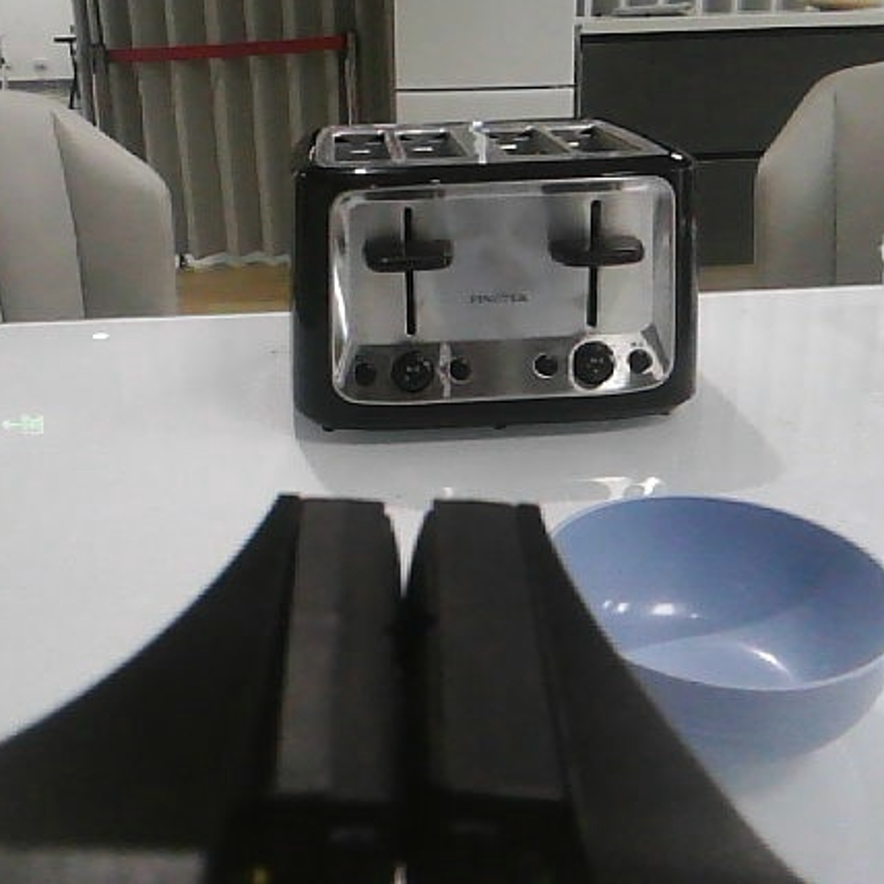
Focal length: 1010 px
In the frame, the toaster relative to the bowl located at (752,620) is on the left.
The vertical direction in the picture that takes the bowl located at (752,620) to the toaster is up.
